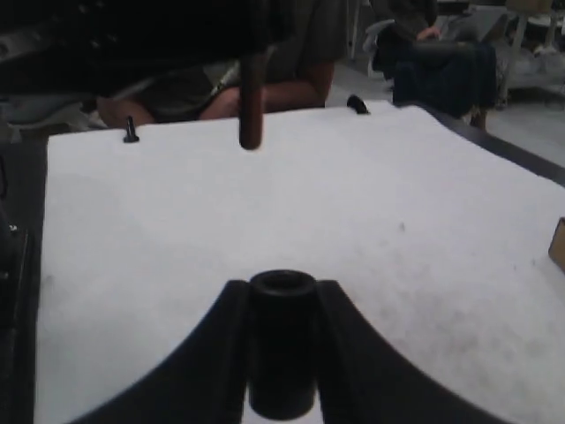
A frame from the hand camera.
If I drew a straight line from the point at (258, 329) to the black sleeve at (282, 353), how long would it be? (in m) 0.009 m
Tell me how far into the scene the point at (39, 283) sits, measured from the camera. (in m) 0.373 m
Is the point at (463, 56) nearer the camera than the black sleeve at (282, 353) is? No
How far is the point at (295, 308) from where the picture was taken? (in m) 0.109 m
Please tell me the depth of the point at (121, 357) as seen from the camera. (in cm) 30.8 cm
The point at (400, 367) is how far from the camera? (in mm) 76 mm
